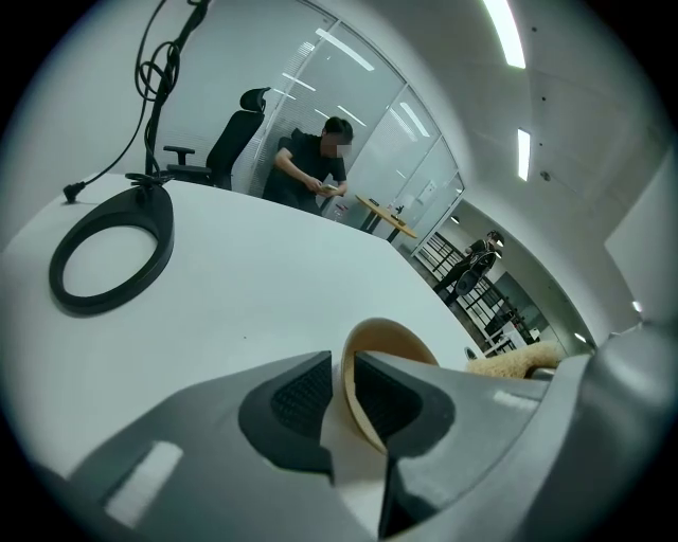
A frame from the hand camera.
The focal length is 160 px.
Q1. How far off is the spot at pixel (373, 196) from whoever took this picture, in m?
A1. 2.228

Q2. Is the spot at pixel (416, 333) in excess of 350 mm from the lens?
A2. no

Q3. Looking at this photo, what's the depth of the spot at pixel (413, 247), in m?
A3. 3.913

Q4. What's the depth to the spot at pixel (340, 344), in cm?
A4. 16.2

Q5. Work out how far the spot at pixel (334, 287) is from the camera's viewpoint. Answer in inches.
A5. 9.1

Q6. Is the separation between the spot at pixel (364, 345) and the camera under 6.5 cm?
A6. no

